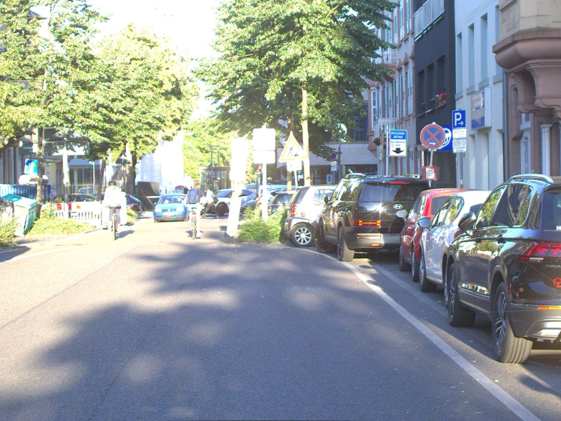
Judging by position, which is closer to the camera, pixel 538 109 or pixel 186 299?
pixel 186 299

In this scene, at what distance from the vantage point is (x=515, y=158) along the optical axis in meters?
31.6

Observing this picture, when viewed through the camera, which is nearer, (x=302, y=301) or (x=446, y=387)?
(x=446, y=387)

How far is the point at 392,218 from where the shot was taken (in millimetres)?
23055

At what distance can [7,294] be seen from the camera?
18042 mm

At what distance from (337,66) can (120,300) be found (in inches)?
723

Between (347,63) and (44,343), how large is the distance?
945 inches

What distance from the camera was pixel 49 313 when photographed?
15.0 m

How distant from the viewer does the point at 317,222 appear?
30111 mm

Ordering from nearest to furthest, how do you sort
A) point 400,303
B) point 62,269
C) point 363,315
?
point 363,315
point 400,303
point 62,269

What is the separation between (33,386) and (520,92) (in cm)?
2417

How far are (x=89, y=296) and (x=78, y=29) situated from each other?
90.8ft

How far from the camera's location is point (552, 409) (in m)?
8.66

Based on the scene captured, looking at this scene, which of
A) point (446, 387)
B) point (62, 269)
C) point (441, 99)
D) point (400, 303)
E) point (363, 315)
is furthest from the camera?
point (441, 99)

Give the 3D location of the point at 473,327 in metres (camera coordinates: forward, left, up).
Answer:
(12.97, -2.07, -1.25)

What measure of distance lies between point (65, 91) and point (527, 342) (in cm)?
3411

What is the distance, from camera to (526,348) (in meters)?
10.2

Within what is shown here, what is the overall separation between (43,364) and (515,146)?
2466 centimetres

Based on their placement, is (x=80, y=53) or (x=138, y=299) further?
(x=80, y=53)

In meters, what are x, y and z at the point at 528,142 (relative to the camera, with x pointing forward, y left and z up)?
(31.49, -6.48, 1.77)

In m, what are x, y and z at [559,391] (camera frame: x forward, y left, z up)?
(9.40, -2.17, -1.40)

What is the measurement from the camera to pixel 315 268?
22.7 m

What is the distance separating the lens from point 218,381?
9.64m
